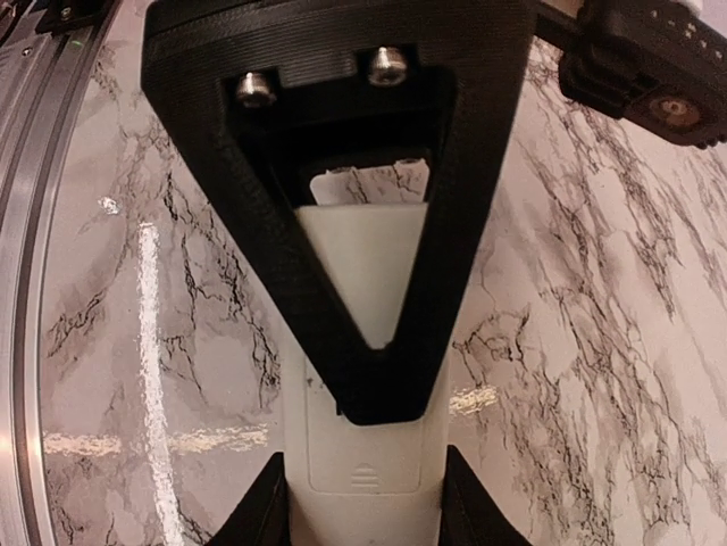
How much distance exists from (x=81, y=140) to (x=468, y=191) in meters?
0.236

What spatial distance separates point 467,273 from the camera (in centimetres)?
6.5

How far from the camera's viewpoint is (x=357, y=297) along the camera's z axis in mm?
82

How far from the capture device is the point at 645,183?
0.856 ft

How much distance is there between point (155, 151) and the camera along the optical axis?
0.639 ft

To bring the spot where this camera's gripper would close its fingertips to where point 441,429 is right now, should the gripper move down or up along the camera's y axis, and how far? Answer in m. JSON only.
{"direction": "up", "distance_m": 0.017}

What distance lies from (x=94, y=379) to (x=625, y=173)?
378mm

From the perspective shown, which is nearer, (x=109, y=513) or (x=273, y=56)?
(x=273, y=56)

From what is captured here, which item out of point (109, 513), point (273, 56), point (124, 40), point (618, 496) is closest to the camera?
point (273, 56)

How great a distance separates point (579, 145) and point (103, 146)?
330mm

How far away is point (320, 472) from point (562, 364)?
16.3 cm

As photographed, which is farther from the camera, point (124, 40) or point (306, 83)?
point (124, 40)

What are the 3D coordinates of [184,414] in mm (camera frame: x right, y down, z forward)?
(-73, 62, 150)

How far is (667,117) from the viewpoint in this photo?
0.268ft

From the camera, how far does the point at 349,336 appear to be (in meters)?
0.069

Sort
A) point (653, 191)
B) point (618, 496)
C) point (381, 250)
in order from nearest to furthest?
point (381, 250) → point (618, 496) → point (653, 191)

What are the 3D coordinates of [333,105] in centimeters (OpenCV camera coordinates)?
(-0.4, -2.9, 6.4)

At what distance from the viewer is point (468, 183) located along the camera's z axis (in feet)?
0.196

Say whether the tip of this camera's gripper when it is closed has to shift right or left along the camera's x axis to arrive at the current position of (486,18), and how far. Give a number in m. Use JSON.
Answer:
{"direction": "right", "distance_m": 0.018}

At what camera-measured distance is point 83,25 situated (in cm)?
22.9

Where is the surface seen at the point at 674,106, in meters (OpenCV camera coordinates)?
(0.087, -0.045, 0.075)

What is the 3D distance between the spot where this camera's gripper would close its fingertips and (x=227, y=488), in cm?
8.4

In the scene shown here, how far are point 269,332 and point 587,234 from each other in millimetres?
204

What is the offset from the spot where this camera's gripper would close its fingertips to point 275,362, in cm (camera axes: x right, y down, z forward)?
(-3.7, -1.1, 7.2)

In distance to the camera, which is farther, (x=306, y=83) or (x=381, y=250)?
(x=381, y=250)

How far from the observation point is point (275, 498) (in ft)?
0.237

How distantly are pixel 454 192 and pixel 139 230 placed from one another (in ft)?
0.560
